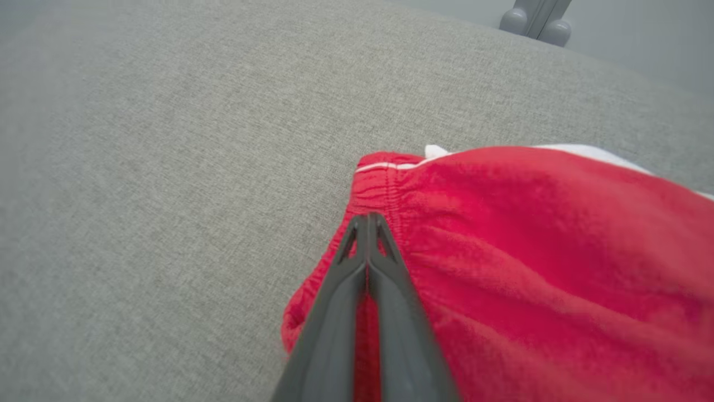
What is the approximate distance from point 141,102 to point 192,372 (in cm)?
17.6

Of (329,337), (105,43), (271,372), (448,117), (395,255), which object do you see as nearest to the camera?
(329,337)

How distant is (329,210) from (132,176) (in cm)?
12.1

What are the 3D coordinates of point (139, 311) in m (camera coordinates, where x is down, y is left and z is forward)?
(0.053, 0.102, 0.126)

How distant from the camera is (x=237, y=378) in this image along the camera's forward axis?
0.11 m

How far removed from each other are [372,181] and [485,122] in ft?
0.27

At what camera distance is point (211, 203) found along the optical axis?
0.15 metres

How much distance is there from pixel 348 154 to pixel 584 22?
478 millimetres

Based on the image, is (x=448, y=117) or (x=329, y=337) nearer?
(x=329, y=337)

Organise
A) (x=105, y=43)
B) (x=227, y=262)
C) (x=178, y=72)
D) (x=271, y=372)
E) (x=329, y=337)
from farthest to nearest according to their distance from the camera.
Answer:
1. (x=105, y=43)
2. (x=178, y=72)
3. (x=227, y=262)
4. (x=271, y=372)
5. (x=329, y=337)

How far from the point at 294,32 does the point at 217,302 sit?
19.7cm

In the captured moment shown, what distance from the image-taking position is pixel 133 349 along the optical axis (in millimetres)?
119

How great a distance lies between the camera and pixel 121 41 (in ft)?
0.73

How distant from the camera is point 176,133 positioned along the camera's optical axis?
0.17 metres

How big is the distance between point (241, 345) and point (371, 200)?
0.09 meters

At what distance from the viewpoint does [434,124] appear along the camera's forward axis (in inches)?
6.31

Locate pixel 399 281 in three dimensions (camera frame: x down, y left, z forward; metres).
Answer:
(0.022, -0.012, 0.074)

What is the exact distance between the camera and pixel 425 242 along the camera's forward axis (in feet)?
0.41

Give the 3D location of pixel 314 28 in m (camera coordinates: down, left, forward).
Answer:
(-0.134, 0.033, 0.213)

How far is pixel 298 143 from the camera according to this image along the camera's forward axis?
15.9 cm

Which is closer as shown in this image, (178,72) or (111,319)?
(111,319)

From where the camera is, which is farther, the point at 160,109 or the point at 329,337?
the point at 160,109

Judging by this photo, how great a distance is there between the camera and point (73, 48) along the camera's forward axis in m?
0.23
